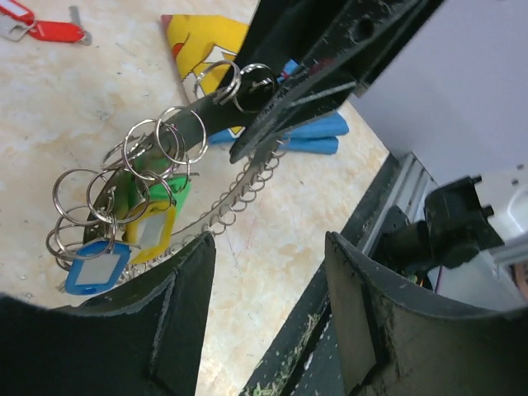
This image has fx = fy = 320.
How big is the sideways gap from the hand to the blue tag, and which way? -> Left by 8.0 cm.
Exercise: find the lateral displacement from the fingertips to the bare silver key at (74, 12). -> Left by 20.8 cm.
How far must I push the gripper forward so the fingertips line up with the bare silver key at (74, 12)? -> About 28.3 cm.
